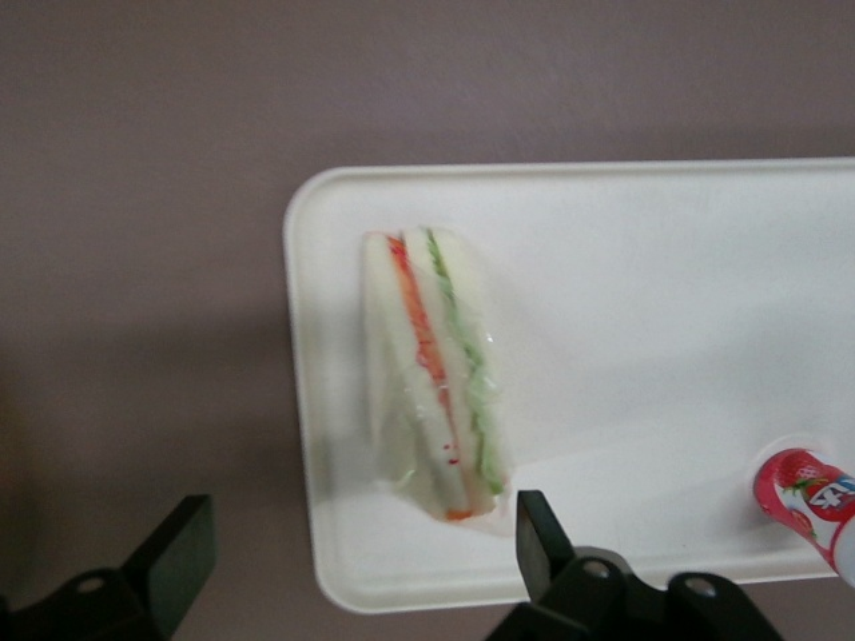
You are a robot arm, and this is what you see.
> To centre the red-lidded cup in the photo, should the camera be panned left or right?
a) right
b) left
a
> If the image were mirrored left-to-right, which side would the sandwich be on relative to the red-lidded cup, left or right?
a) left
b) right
b
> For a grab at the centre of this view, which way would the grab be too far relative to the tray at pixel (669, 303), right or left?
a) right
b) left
b
